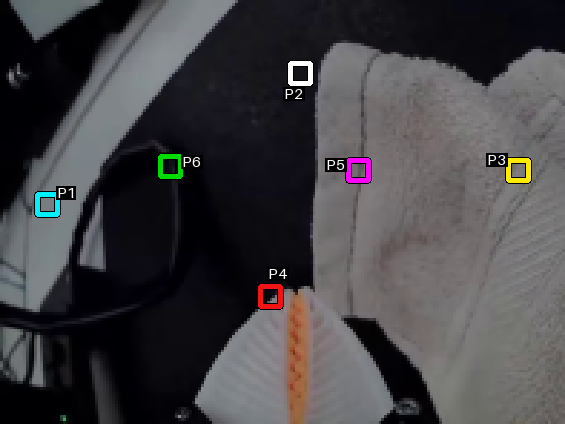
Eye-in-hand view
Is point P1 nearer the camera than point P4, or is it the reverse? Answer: point P4
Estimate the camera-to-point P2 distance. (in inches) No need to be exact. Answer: 11 inches
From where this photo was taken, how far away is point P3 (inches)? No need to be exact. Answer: 5 inches
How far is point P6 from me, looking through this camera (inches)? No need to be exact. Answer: 13 inches
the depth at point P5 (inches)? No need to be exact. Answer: 6 inches
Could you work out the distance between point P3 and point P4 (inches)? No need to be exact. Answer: 6 inches
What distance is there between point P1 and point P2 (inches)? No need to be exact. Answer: 22 inches
